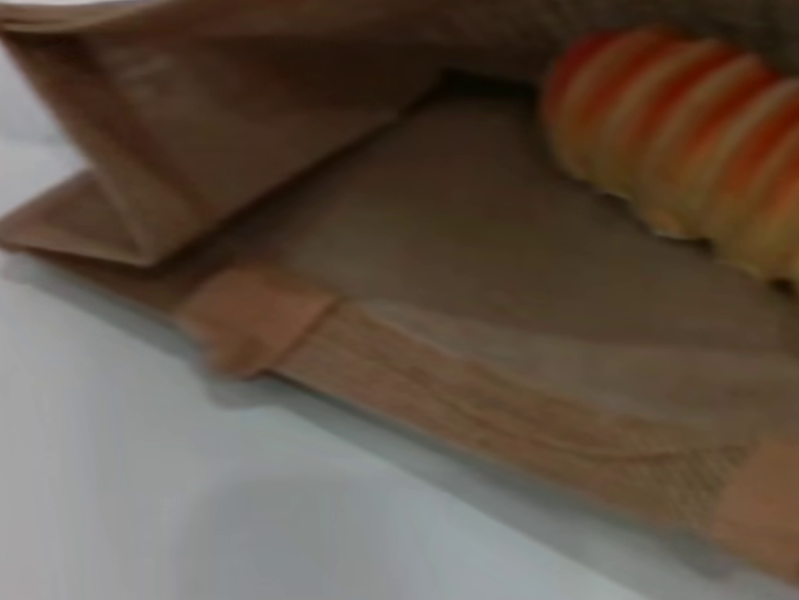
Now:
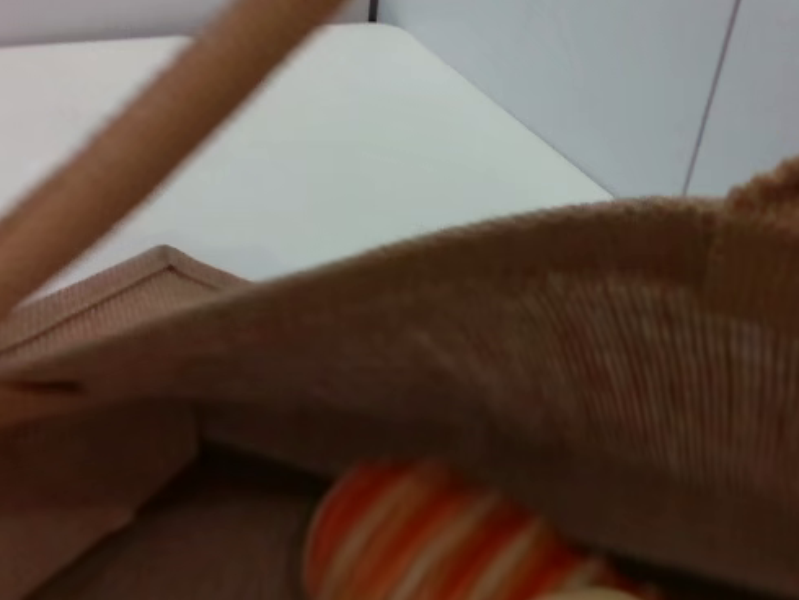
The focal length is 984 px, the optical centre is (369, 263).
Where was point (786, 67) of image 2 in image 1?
out of view
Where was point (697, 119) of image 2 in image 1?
out of view
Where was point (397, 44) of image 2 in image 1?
out of view
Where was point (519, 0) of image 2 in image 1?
out of view
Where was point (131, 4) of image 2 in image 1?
out of view
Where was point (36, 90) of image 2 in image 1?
out of view
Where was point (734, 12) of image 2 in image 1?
out of view
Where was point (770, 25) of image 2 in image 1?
out of view
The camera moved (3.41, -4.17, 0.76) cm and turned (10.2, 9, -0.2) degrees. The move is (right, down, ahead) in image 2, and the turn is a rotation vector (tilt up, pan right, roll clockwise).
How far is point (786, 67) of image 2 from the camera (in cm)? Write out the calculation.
Match in image 1: out of view, so can't triangulate
Estimated depth: about 44.6 cm
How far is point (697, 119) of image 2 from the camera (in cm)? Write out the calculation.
Match in image 1: out of view, so can't triangulate
Estimated depth: about 50.4 cm
